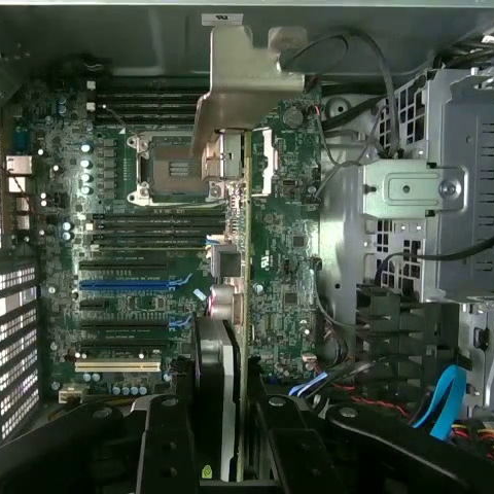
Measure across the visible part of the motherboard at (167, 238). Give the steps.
Real size ≈ 28.3 cm
Opposite edges: (38, 241), (317, 235)
Size in the image = √((317 - 38)² + (241 - 235)²) = 279 px
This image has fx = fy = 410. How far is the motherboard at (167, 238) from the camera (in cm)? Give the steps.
Depth = focal length · real size / size in the image = 410 · 28.3 / 279 = 41.6 cm
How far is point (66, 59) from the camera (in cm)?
36.1
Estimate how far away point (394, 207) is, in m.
0.332
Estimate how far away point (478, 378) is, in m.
0.332
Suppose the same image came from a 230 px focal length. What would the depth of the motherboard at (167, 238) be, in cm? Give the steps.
Depth = focal length · real size / size in the image = 230 · 28.3 / 279 = 23.3 cm
